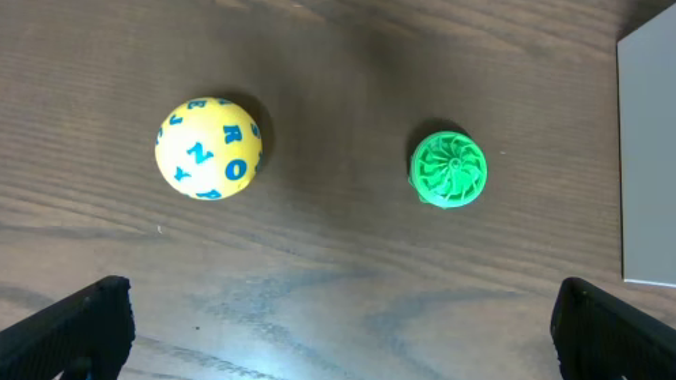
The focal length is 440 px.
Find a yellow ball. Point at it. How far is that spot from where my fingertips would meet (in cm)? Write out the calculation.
Where the fingertips would meet: at (331, 301), depth ≈ 9.5 cm
Yellow ball: at (207, 143), depth ≈ 25.7 cm
Forward = object depth - fingertip depth = 25.7 - 9.5 = 16.2 cm
Right of the fingertips ≈ -7.4 cm
Down from the fingertips ≈ -3.5 cm
Straight-line distance = √(forward² + right² + down²) = √(16.2² + (-7.4)² + (-3.5)²) = 18.2 cm
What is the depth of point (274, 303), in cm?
29.9
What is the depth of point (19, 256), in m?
0.298
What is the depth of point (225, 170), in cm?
26.1
